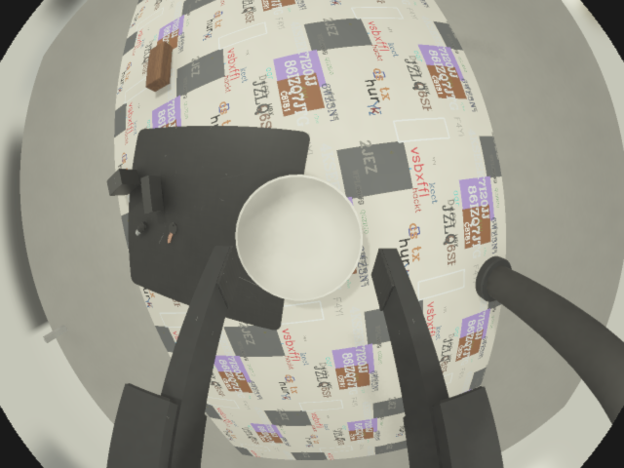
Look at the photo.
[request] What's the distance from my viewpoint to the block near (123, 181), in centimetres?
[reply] 30.3
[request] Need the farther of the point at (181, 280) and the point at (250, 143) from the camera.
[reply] point at (181, 280)
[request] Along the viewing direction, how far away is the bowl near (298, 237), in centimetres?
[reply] 34.0
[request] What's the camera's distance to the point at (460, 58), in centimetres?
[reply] 26.5
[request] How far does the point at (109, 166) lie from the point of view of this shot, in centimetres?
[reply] 99.4
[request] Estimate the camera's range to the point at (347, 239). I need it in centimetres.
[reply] 31.8
